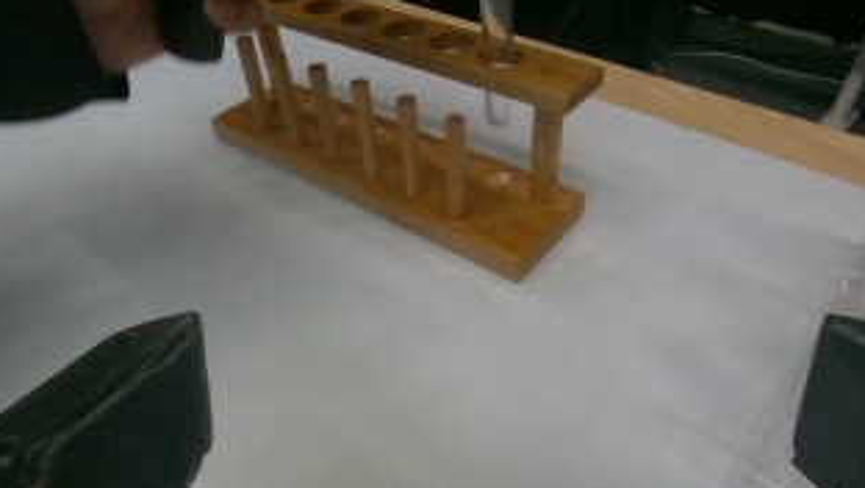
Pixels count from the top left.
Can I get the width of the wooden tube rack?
0.104 meters
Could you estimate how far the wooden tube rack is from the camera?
0.316 meters
